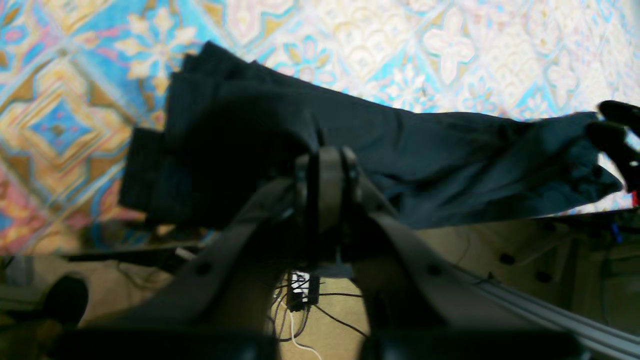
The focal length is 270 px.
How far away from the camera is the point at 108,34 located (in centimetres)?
20.1

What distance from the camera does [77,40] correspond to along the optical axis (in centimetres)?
19.4

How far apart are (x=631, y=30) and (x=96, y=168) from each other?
2.842 ft

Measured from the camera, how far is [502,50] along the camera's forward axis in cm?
36.5

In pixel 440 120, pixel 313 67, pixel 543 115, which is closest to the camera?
pixel 313 67

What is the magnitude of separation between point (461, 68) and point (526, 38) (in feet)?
0.462

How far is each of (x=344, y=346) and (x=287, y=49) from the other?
1.308m

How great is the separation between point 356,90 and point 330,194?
0.693ft

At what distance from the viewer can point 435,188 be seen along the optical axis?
11.28 inches

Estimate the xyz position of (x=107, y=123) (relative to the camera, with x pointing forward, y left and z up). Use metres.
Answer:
(0.204, 0.164, 0.044)

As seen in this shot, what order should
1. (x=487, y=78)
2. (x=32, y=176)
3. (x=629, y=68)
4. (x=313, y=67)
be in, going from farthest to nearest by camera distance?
1. (x=629, y=68)
2. (x=487, y=78)
3. (x=313, y=67)
4. (x=32, y=176)

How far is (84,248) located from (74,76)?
0.419 feet

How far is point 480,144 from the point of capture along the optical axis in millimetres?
313

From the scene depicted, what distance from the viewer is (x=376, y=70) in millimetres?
291

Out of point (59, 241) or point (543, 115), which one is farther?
point (543, 115)

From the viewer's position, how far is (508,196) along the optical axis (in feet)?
1.189

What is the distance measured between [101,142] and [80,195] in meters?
0.042

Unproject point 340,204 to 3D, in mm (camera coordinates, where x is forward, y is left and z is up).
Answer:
(100, -6, -8)

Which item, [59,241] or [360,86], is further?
[360,86]

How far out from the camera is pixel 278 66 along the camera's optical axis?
9.81 inches

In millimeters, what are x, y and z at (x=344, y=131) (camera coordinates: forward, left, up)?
(249, -18, 47)

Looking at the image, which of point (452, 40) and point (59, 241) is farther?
point (452, 40)

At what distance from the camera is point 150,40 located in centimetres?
21.0
